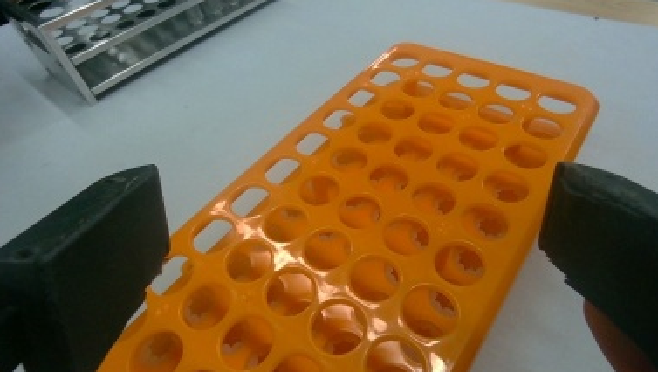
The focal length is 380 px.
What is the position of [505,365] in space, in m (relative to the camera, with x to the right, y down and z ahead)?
(0.076, 0.077, 0.164)

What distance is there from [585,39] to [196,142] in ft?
1.071

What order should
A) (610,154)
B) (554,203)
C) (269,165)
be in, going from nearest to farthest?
(554,203)
(269,165)
(610,154)

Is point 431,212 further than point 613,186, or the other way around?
point 431,212

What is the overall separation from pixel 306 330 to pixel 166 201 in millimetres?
155

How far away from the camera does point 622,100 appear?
0.259m

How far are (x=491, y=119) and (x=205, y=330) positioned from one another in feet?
0.540

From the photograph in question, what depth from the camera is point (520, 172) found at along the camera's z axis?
0.539ft

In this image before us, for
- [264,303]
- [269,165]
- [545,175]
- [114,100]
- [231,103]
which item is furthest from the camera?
[114,100]

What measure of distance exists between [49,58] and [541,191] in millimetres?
386

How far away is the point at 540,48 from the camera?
1.023 feet

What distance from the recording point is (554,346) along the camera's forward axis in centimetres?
16.7

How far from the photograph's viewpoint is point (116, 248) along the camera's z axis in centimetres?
7.1

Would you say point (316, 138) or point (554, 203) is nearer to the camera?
point (554, 203)

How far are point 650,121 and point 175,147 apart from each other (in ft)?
1.060

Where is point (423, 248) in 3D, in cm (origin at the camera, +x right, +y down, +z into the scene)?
(3.7, 2.5, 15.0)

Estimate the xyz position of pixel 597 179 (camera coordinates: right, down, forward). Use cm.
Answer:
(5.2, -0.1, 7.4)

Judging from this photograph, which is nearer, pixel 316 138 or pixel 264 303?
pixel 264 303

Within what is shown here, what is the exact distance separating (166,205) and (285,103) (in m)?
0.119

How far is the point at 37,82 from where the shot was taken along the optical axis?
1.205 feet

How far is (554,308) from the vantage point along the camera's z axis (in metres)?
0.177

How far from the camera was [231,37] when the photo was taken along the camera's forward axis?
1.264 ft

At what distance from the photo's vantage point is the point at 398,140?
18.6cm
